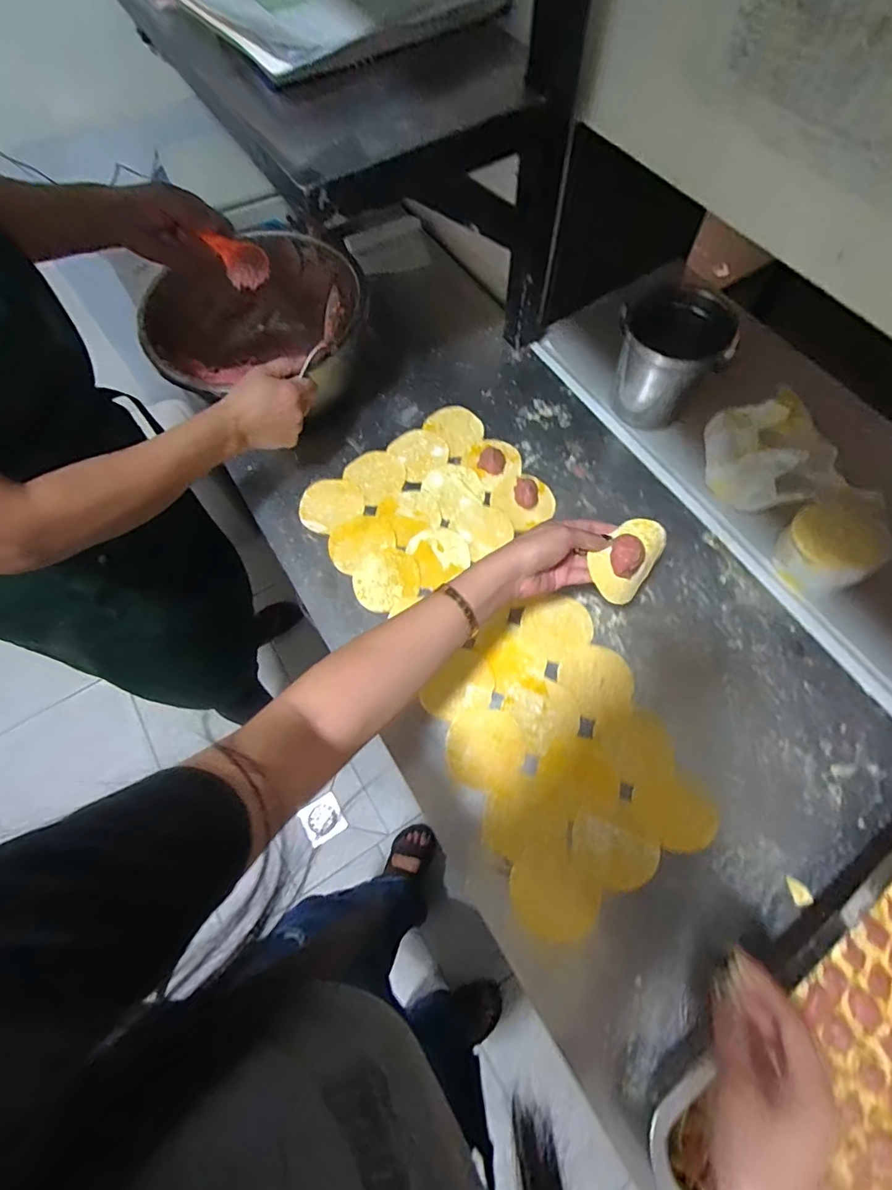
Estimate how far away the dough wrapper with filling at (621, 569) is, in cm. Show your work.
Edge pixels: (654, 520), (601, 597)
Real size ~ 9.0 cm
Size in the image = sqrt((654 - 601)**2 + (597 - 520)**2) = 93 px
Focal length ~ 500 px
Distance = focal length * real size / size in the image = 500 * 9.0 / 93 = 48.4 cm
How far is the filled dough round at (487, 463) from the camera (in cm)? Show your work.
Edge pixels: (482, 440), (515, 478)
Real size ~ 6.8 cm
Size in the image = sqrt((515 - 482)**2 + (478 - 440)**2) = 50 px
Distance = focal length * real size / size in the image = 500 * 6.8 / 50 = 68.0 cm
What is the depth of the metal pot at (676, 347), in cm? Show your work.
Edge pixels: (669, 282), (669, 425)
Real size ~ 19.1 cm
Size in the image = 425 - 282 = 143 px
Distance = focal length * real size / size in the image = 500 * 19.1 / 143 = 66.8 cm
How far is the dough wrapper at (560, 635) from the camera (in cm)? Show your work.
Edge pixels: (517, 631), (593, 631)
Real size ~ 9.0 cm
Size in the image = 593 - 517 = 76 px
Distance = focal length * real size / size in the image = 500 * 9.0 / 76 = 59.2 cm
